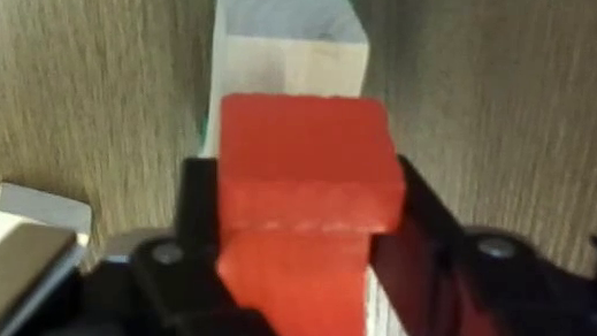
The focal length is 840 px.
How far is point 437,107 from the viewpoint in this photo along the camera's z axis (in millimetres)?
257

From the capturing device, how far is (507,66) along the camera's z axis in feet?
0.83

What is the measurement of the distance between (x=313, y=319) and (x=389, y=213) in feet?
0.07

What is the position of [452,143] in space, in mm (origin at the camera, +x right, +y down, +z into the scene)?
(45, -8, 266)

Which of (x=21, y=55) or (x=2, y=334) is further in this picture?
(x=21, y=55)

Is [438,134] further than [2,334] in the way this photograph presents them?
Yes

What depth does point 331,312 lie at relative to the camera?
0.501 feet

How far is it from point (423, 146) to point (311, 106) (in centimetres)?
10.7

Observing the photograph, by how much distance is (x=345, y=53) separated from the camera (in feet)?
0.60

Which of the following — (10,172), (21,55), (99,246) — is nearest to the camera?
(21,55)

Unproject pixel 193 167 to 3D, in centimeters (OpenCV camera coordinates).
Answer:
(-2.0, 0.0, 16.1)

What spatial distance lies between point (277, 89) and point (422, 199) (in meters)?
0.05

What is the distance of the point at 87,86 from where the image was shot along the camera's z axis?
23.3 centimetres

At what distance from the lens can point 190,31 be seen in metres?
0.23

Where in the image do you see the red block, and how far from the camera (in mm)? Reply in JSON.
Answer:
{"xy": [310, 163], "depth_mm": 149}

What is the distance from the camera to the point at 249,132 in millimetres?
155

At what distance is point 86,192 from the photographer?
9.98 inches

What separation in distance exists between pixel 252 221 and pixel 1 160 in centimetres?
12.4
